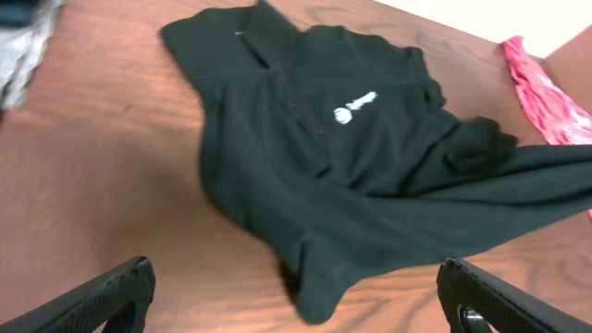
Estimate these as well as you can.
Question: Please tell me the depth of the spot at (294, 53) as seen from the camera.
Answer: Approximately 42 cm

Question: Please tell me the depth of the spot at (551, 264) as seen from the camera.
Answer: Approximately 44 cm

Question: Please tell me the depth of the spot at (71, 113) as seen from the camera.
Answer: Approximately 26 cm

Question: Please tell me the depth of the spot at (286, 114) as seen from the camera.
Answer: Approximately 36 cm

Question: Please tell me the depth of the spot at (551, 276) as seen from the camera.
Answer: Approximately 43 cm

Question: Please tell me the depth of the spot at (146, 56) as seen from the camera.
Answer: Approximately 31 cm

